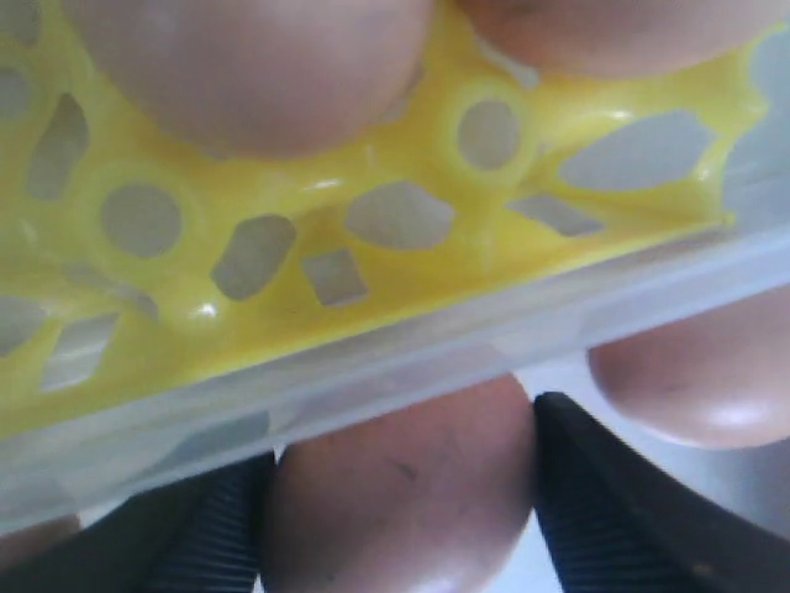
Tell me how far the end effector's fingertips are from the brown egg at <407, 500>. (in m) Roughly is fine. 0.03
